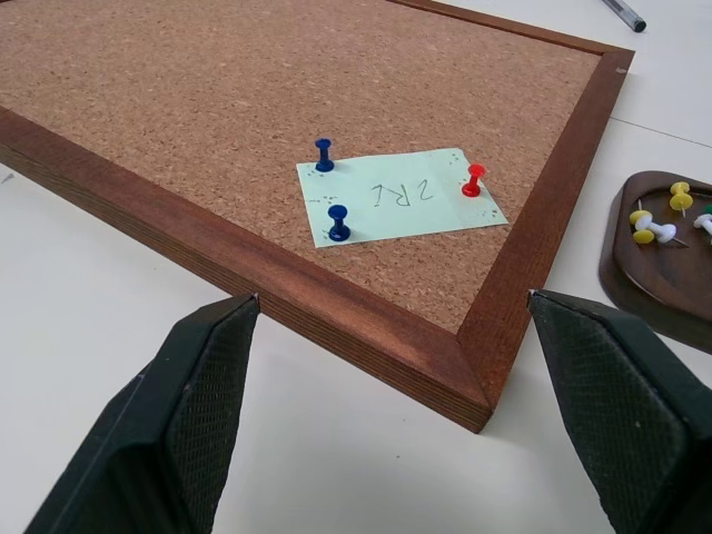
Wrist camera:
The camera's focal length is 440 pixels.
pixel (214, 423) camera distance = 75 mm
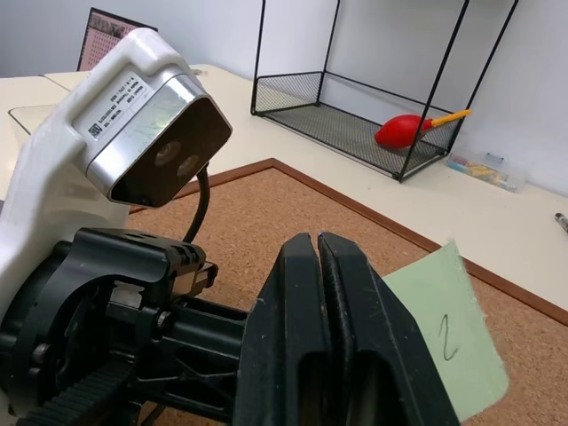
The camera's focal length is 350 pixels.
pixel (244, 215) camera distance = 325 mm
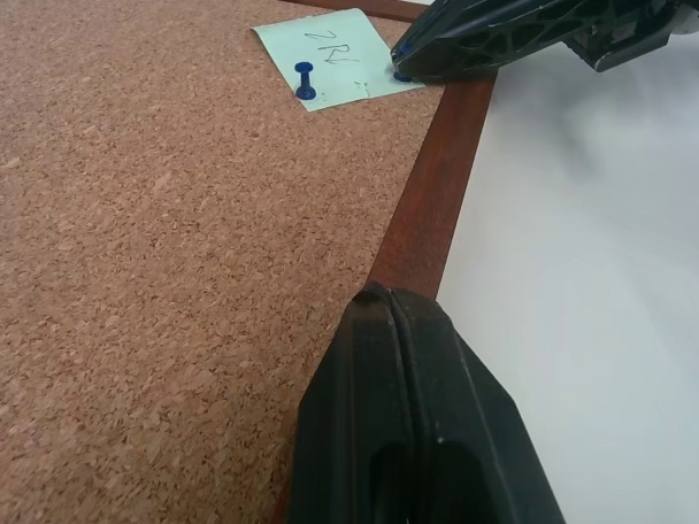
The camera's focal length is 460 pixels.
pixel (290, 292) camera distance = 112 mm
